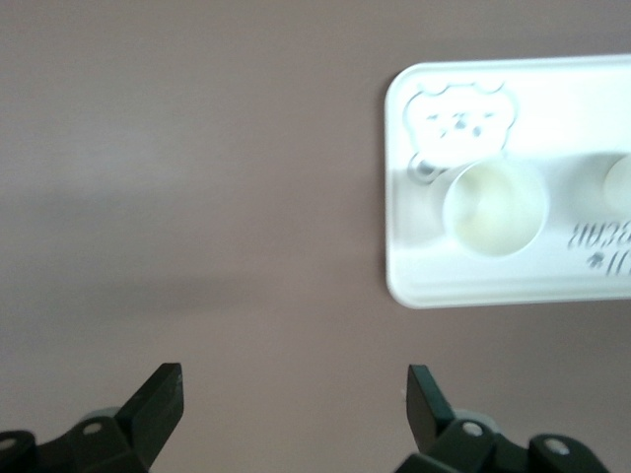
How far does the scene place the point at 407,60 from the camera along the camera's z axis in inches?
13.32

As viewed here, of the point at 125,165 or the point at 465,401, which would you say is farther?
the point at 465,401

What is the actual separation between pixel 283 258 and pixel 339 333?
0.095 metres

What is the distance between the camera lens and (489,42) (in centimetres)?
33.6

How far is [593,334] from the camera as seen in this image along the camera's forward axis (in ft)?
1.276

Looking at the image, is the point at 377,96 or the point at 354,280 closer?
the point at 377,96

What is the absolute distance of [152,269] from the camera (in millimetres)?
371

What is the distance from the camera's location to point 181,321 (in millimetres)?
381

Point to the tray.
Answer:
[552,98]

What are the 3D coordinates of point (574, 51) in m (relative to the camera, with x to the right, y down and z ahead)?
(0.228, -0.169, 0.338)

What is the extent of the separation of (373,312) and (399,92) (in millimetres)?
210

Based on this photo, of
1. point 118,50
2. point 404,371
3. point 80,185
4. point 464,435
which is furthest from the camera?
point 404,371

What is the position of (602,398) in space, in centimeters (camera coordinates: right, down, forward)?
(30.2, 16.8, 40.2)

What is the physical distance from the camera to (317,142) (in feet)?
1.151

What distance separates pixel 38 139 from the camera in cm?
34.8

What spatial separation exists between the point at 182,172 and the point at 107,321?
0.170 m

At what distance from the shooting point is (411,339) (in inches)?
15.25

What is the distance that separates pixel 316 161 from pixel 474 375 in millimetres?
273
